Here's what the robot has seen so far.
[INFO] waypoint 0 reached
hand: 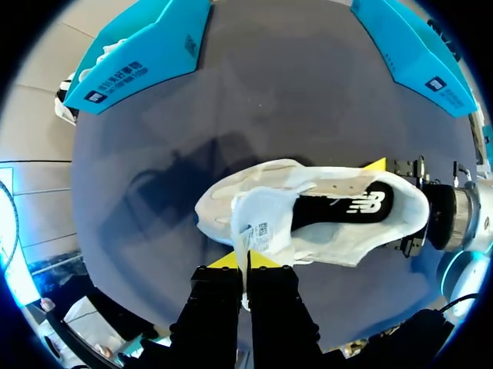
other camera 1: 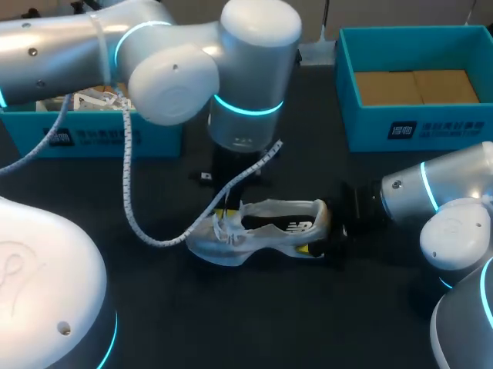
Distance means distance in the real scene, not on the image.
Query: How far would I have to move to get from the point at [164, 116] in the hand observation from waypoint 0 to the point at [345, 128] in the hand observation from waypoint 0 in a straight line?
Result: 31.0 cm.
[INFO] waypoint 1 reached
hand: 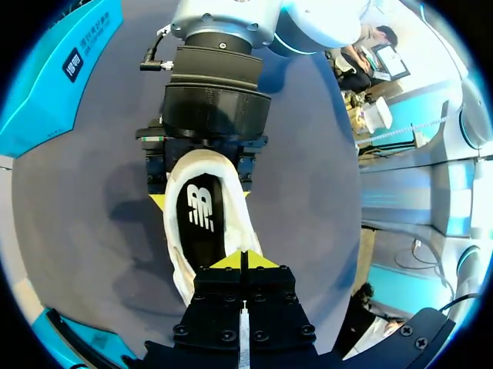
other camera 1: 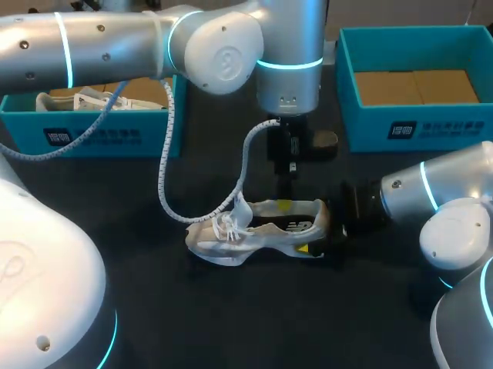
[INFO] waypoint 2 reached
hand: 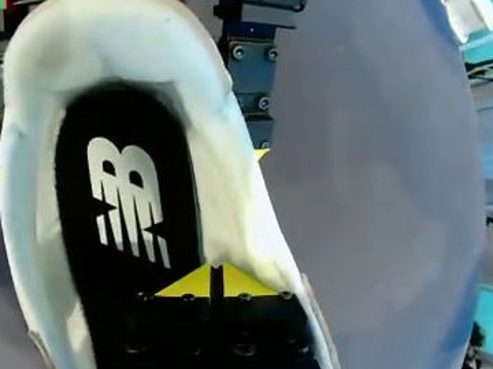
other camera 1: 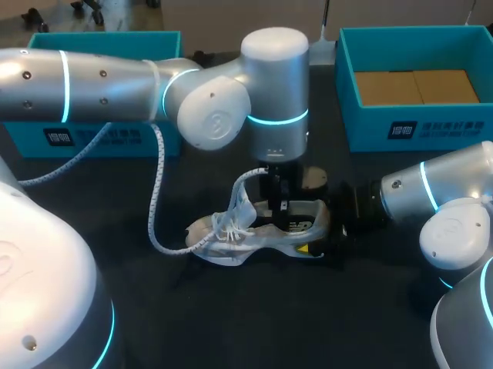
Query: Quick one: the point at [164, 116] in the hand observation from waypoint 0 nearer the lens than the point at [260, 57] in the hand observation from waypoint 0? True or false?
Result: False.
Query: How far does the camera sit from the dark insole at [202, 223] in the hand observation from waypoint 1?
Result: 19.0 cm.
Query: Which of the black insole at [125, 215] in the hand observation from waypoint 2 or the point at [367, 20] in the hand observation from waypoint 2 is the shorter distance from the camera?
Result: The black insole at [125, 215] in the hand observation from waypoint 2.
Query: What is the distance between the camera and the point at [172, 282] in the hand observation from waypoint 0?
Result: 27.5 cm.
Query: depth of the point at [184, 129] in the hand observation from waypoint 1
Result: 7.7 cm.
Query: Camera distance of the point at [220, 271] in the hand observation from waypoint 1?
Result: 8.4 cm.
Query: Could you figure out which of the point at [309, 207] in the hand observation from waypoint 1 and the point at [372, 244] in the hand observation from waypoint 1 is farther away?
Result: The point at [372, 244] in the hand observation from waypoint 1.
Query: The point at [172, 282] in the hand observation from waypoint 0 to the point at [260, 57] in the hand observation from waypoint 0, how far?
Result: 46.8 cm.
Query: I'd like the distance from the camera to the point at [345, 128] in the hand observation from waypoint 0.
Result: 20.4 cm.
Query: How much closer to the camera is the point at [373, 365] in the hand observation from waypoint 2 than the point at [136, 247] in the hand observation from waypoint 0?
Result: 6.5 cm.
